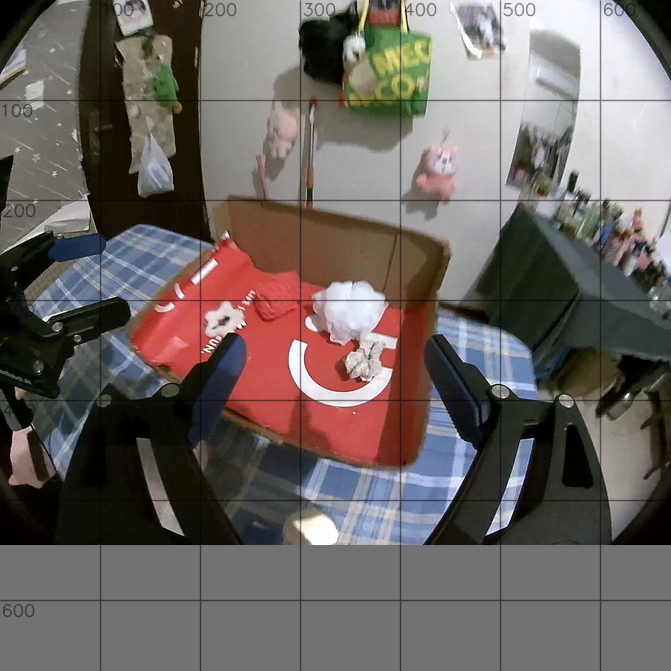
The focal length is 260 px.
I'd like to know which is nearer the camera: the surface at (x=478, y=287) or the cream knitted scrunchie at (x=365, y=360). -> cream knitted scrunchie at (x=365, y=360)
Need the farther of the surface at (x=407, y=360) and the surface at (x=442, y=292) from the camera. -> surface at (x=442, y=292)
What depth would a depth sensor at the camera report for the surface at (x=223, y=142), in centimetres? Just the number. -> 133.5
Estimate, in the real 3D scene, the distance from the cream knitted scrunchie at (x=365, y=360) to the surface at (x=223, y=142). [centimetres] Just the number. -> 152.6
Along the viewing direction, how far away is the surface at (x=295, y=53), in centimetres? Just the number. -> 92.7
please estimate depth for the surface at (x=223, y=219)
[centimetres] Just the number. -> 40.8
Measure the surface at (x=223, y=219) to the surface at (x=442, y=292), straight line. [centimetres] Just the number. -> 130.8
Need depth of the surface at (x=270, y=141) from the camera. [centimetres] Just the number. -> 116.6
